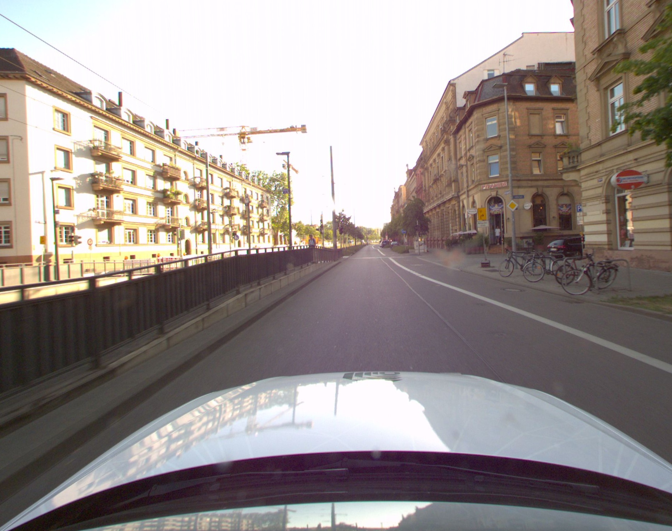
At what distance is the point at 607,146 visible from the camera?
1326 cm

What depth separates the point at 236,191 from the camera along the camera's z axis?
2700 inches

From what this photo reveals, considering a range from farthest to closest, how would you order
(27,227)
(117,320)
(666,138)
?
(27,227), (666,138), (117,320)

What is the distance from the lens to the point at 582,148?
15.0 meters

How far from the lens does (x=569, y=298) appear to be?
338 inches

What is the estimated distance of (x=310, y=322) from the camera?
267 inches

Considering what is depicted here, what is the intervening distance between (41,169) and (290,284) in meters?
28.6

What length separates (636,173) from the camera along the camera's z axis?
11280mm

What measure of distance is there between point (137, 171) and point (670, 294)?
45460 mm

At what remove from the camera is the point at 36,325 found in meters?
3.36

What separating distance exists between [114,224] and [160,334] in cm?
3740

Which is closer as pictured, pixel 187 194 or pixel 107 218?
pixel 107 218

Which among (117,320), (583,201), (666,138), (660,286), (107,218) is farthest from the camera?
(107,218)

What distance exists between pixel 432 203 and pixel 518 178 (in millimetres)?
24173

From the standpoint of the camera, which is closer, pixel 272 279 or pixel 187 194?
pixel 272 279

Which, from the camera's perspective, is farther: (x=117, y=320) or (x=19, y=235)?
(x=19, y=235)

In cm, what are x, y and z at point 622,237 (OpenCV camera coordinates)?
(1214, -113, 1369)

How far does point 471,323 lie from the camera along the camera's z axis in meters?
6.33

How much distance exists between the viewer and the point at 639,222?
471 inches

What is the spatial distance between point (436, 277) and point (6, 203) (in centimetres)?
3238

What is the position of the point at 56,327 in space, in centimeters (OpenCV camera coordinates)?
(-254, 55, 351)

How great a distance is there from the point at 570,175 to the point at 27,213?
36.7 metres

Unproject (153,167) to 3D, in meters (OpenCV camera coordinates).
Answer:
(-21.51, -11.64, 43.05)
